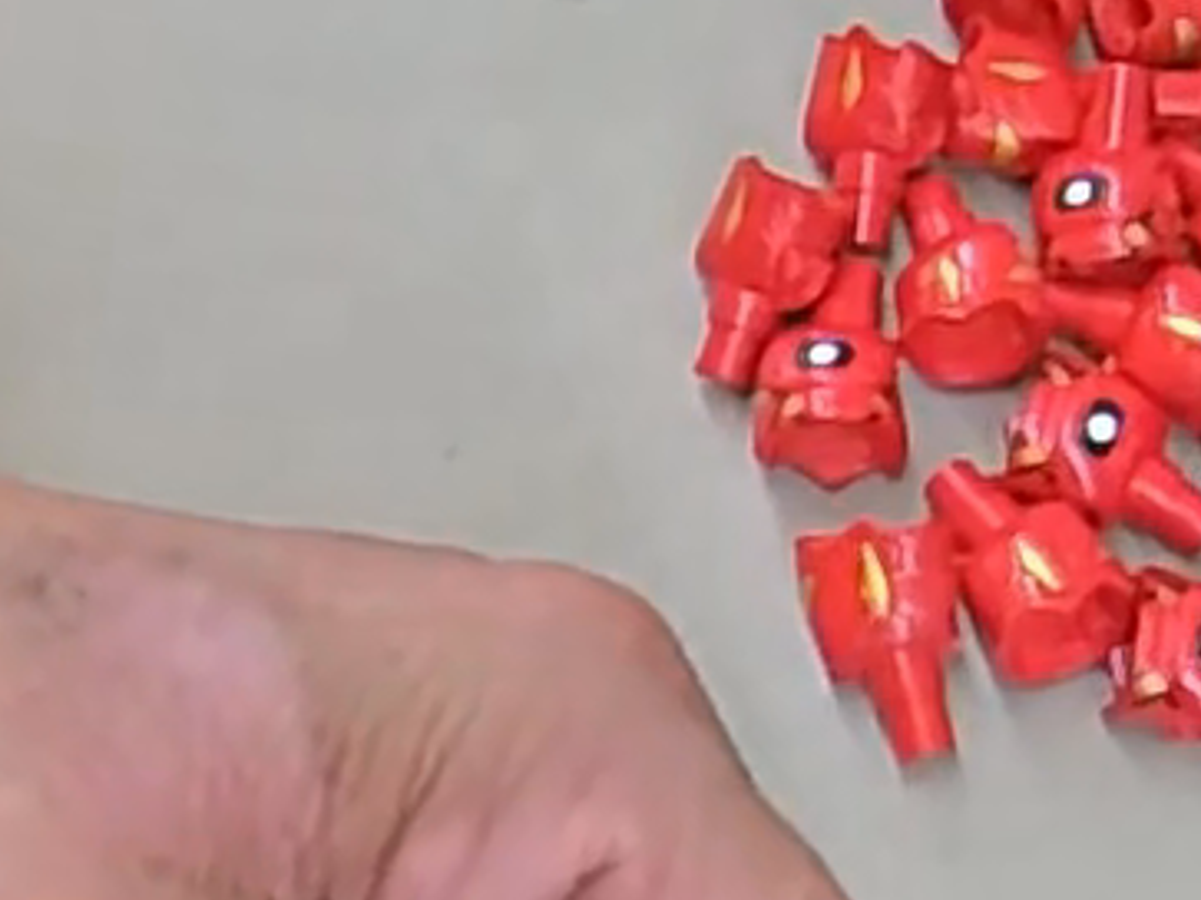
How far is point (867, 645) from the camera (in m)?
0.236
